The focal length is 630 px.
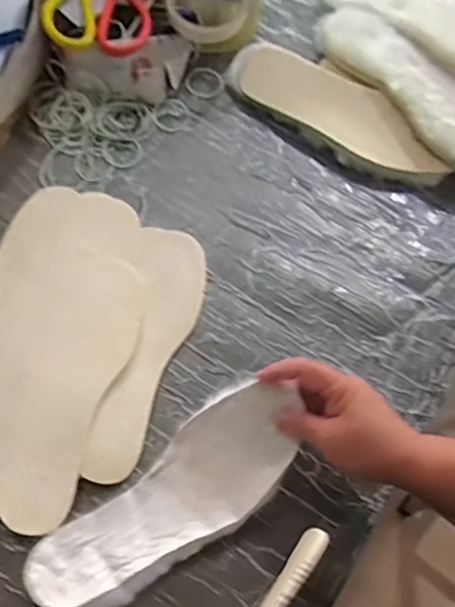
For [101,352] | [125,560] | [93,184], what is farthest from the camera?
[93,184]

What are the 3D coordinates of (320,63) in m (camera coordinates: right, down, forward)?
(0.099, -0.255, 0.732)

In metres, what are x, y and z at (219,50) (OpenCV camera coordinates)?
(-0.011, -0.288, 0.775)

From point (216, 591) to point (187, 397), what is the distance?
0.18 metres

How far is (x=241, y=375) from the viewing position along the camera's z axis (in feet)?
1.97

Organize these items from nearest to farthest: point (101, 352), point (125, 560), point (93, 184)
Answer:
point (125, 560) → point (101, 352) → point (93, 184)

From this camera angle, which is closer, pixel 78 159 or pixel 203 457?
pixel 203 457

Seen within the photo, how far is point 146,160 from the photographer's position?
702 millimetres

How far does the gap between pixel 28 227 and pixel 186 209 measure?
0.16 m

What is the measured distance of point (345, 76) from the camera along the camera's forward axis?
0.72 m

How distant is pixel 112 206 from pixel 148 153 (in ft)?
0.29

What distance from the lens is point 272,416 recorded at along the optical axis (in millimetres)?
520

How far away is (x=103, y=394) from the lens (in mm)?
559

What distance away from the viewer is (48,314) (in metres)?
0.59

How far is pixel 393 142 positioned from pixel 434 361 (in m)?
0.25

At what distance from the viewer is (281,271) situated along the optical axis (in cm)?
65.4

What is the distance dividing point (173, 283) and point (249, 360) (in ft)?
0.35

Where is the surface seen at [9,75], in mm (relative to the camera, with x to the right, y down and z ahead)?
(-216, -222, 644)

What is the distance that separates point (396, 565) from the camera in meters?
1.22

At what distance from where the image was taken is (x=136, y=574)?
1.611 feet

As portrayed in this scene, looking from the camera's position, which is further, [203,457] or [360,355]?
[360,355]

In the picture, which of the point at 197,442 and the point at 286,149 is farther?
the point at 286,149

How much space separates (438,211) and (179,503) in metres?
0.41
